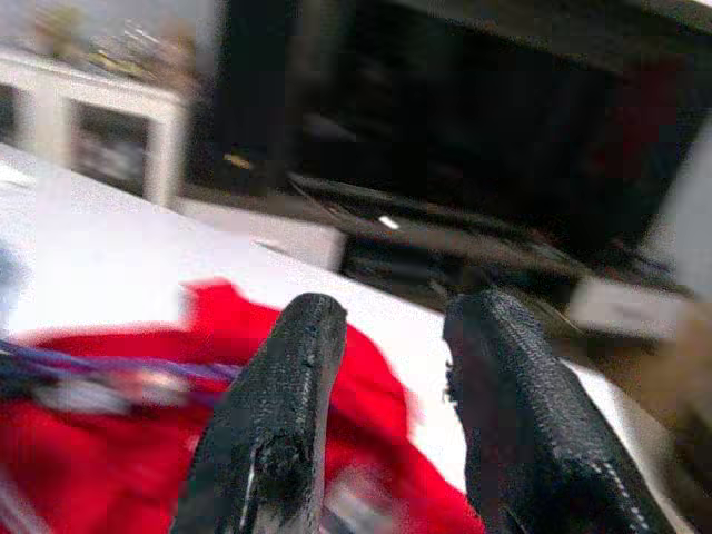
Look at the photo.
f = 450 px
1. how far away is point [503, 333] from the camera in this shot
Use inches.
3 inches
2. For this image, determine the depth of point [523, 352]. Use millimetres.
71 millimetres
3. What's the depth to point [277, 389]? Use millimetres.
64 millimetres
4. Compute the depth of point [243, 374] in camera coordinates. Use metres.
0.07 metres
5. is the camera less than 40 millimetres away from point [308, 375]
no
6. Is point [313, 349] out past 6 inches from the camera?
no
